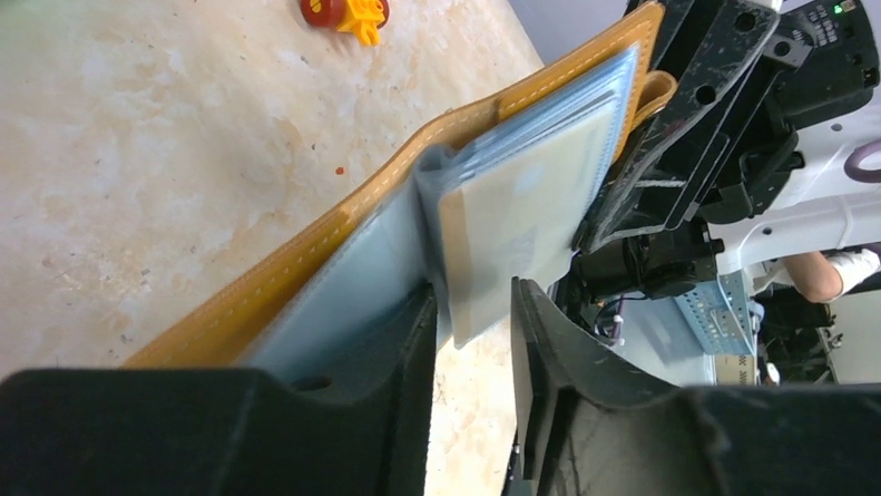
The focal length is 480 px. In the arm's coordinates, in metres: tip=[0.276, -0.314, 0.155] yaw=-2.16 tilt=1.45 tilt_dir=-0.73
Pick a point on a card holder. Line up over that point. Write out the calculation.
Card holder: pixel (207, 340)
Going straight down, the gripper lands at: (480, 290)
Error right in the picture ≈ -0.075 m
Error up in the picture ≈ -0.033 m
Picture right, in the arm's axes = (cos(yaw), sin(yaw)) = (cos(-2.16), sin(-2.16)) = (-0.556, -0.831)
Picture up, in the arm's axes = (-sin(yaw), cos(yaw)) = (0.831, -0.556)
Move = error right × picture right + error up × picture up = -0.075 × (-0.556, -0.831) + (-0.033) × (0.831, -0.556) = (0.014, 0.081) m
Target = tip + move = (0.276, -0.314) + (0.014, 0.081) = (0.290, -0.233) m
Distance to move = √(0.014² + 0.081²) = 0.082 m
Lined up before moving (within 0.02 m)? 0.082 ≥ 0.02, so no
